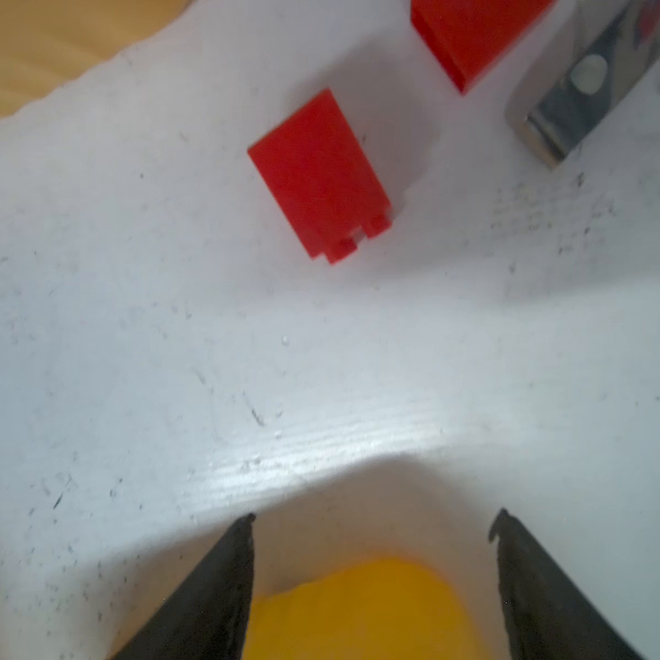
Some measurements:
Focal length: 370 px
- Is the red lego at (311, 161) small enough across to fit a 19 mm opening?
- No.
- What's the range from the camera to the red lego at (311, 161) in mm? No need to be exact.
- About 118 mm.
